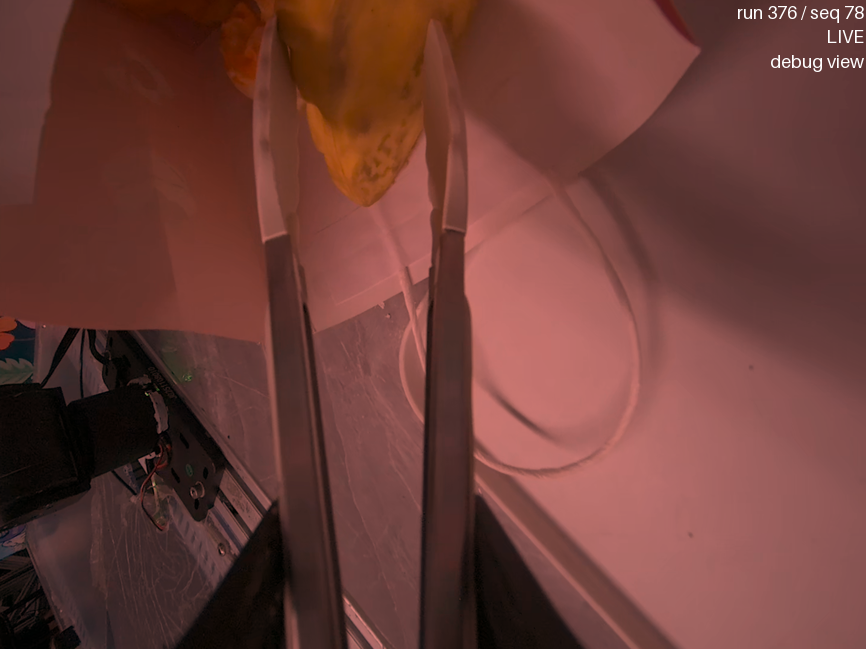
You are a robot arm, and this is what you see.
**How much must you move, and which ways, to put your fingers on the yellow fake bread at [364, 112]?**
0.1 cm left / 7.5 cm up / 7.8 cm forward

